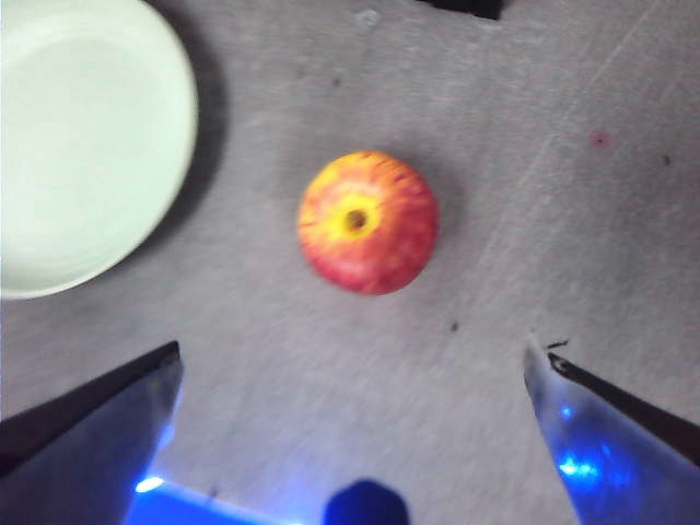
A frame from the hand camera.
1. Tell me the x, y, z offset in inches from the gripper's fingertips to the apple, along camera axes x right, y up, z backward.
[0.2, 1.8, -3.8]
